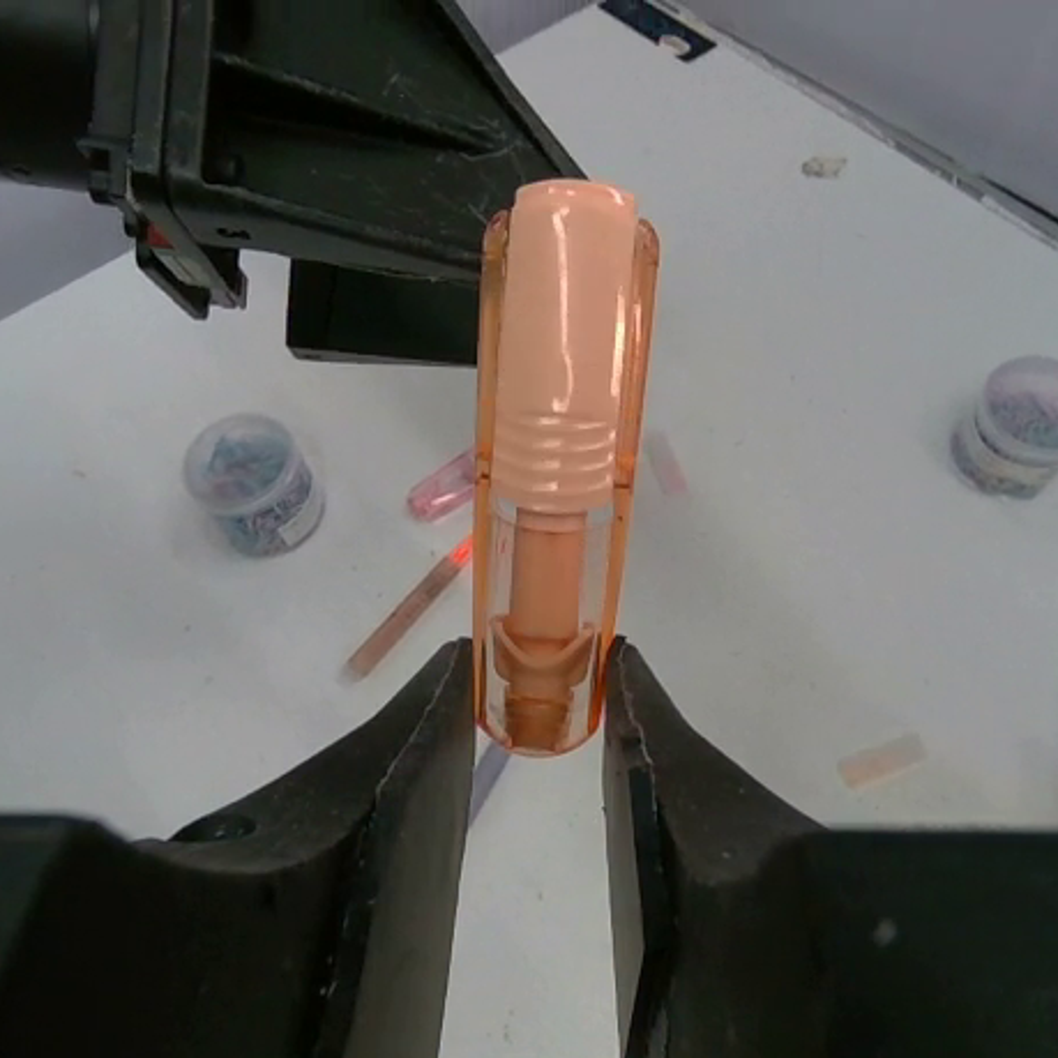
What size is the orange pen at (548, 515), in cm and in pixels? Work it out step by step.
True span ≈ 8.5 cm
Endpoints: (529, 752), (577, 180)
Apparent span = √((577 − 529)² + (752 − 180)²) = 574 px
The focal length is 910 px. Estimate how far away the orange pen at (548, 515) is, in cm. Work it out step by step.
Depth = focal length × true span / apparent span = 910 × 8.5 / 574 = 13.5 cm
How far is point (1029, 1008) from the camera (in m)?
0.031
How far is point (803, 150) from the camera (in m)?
0.631
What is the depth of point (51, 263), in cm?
64.0
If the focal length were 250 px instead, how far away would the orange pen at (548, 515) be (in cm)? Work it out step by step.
Depth = focal length × true span / apparent span = 250 × 8.5 / 574 = 3.7 cm
